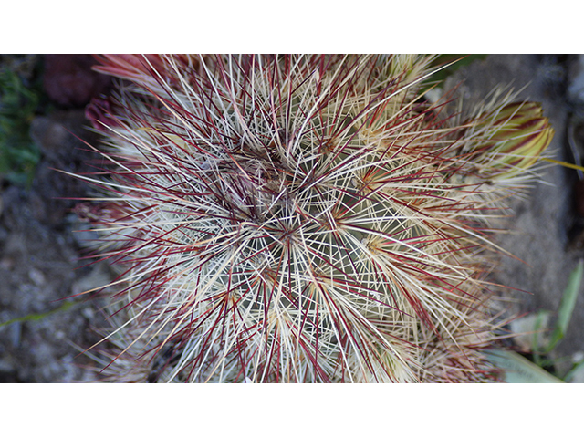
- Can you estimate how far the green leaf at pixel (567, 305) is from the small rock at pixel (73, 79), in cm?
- 16.0 centimetres.
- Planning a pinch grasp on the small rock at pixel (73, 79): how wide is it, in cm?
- 1.8 centimetres.
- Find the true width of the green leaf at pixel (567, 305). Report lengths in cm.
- 0.4 centimetres.
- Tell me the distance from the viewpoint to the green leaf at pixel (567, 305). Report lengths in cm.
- 11.8 centimetres.
